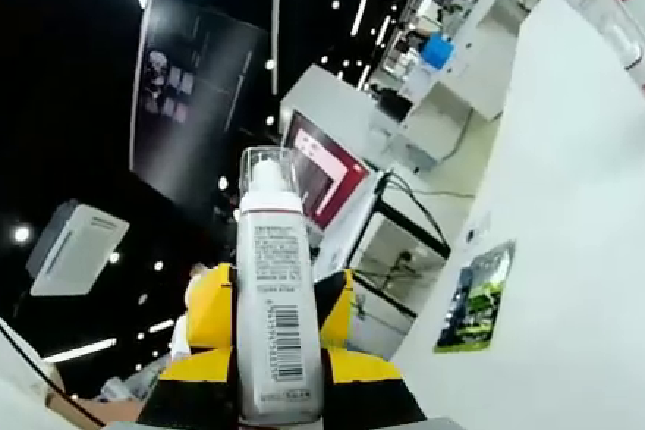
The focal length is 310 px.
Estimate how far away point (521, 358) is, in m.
0.205
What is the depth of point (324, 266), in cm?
64.0
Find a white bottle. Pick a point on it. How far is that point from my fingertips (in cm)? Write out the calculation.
Where the fingertips would meet: at (305, 342), depth ≈ 12.8 cm
White bottle: at (277, 295), depth ≈ 10.9 cm
Ahead = object depth - fingertip depth = 10.9 - 12.8 = -1.9 cm
Right of the fingertips ≈ -1.2 cm
Down from the fingertips ≈ -2.7 cm
Total distance = √(ahead² + right² + down²) = √((-1.9)² + (-1.2)² + (-2.7)²) = 3.5 cm
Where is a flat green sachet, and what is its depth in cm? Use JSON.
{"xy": [475, 298], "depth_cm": 34.3}
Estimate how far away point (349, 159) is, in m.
0.638
